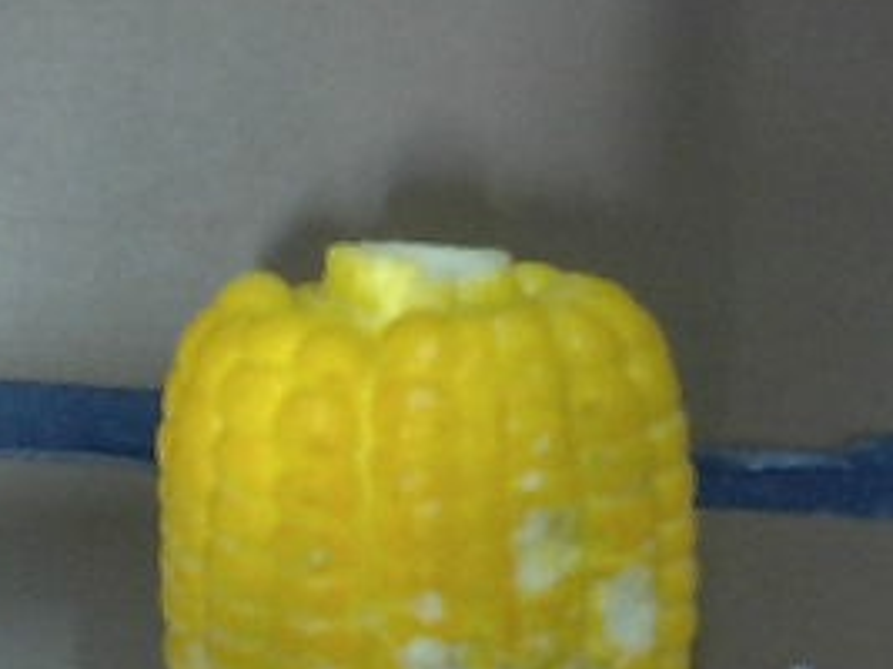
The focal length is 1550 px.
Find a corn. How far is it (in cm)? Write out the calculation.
Location: (433, 657)
Endpoints: (165, 647), (693, 647)
Span in the image = 693 - 165 = 528 px
True span ≈ 4.8 cm
Depth = focal length * true span / span in the image = 1550 * 4.8 / 528 = 14.1 cm
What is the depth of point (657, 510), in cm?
13.6
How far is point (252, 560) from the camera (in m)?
0.133
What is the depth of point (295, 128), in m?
0.171
